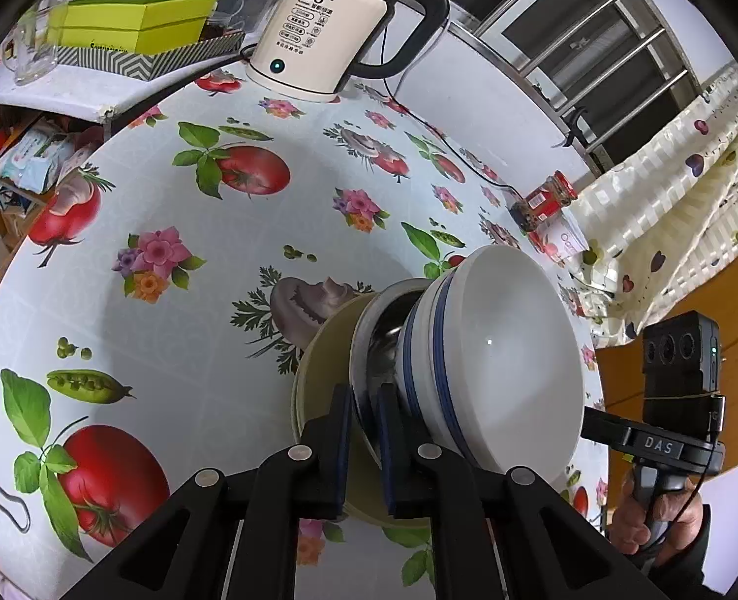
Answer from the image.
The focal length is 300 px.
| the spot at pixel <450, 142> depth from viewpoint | 54.7 cm. |
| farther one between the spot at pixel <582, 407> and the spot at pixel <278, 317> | The spot at pixel <278, 317>. |
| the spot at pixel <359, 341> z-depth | 13.6 cm. |
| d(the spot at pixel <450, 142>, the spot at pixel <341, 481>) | 63.1 cm. |
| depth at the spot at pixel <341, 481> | 6.8 cm. |
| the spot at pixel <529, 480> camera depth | 6.1 cm. |
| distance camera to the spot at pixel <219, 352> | 15.3 cm. |
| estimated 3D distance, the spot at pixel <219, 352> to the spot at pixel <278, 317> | 4.4 cm. |
